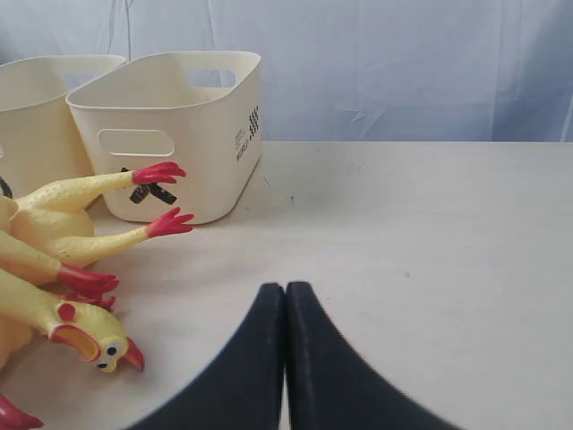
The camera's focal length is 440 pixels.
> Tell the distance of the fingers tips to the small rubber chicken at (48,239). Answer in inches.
The fingertips are 13.5 in from the small rubber chicken at (48,239).
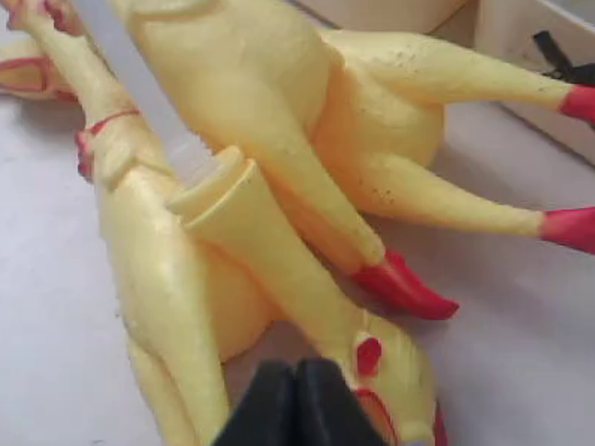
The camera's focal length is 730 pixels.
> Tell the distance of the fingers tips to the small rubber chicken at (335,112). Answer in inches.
The fingertips are 9.8 in from the small rubber chicken at (335,112).
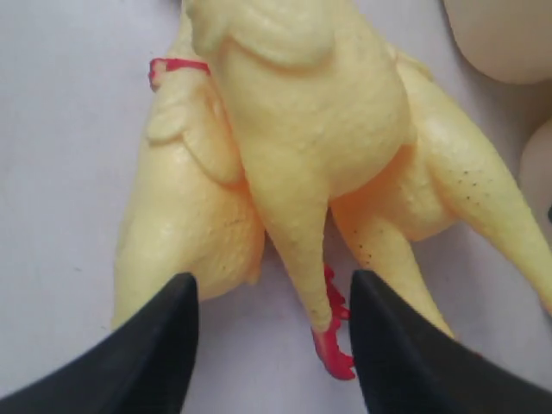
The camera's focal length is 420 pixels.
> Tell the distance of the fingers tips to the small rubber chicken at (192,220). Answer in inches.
The fingertips are 3.1 in from the small rubber chicken at (192,220).
